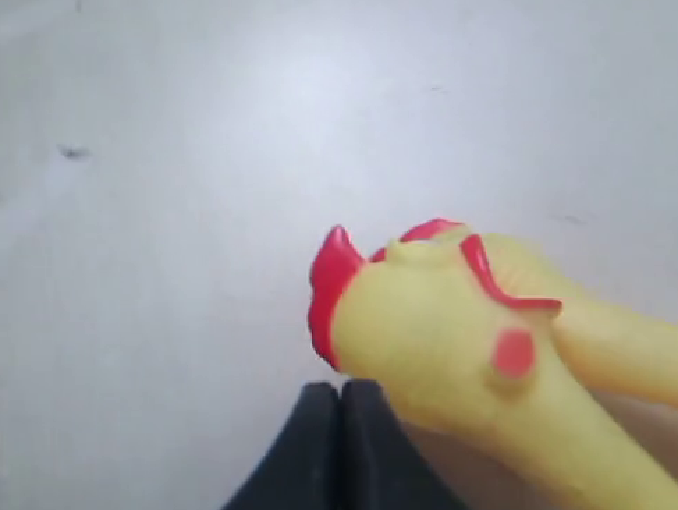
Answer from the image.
Q: Depth of the spot at pixel x=501, y=101 from the viewer (centimeters)?
A: 28.6
Q: Depth of the spot at pixel x=652, y=113 from the viewer (centimeters)?
A: 27.2
Q: Depth of the spot at pixel x=45, y=46 from the viewer (centimeters)?
A: 34.1
